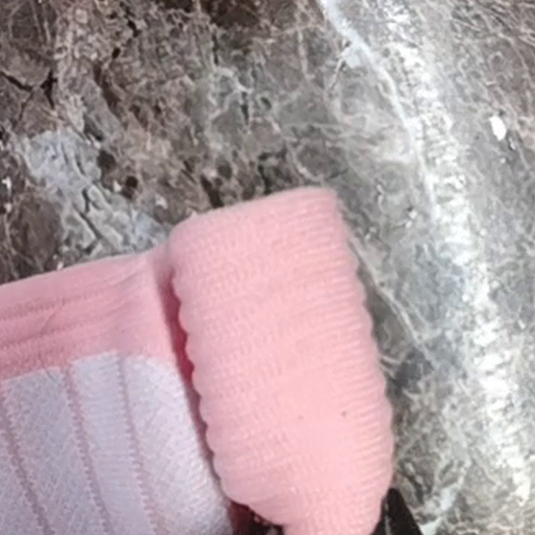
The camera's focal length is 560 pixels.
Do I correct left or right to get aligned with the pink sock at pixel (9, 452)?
The pink sock at pixel (9, 452)? left.
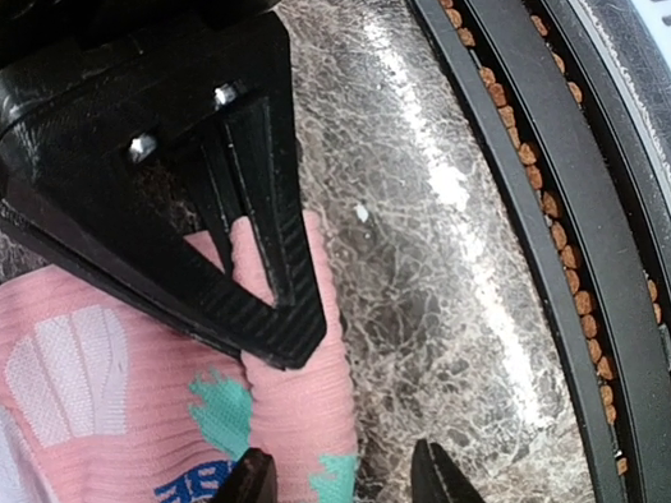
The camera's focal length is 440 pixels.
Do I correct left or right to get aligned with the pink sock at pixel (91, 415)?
The pink sock at pixel (91, 415)? left.
